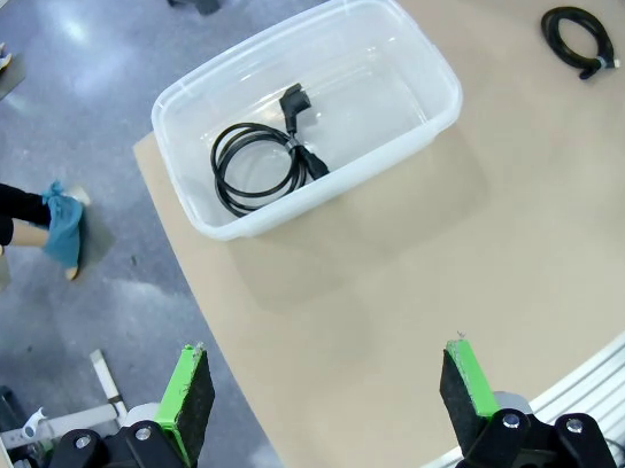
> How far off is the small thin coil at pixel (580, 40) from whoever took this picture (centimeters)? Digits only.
51.9
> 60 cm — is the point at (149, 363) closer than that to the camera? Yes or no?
No
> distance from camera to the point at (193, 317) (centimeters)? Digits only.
148.2
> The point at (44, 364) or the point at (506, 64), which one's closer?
point at (506, 64)
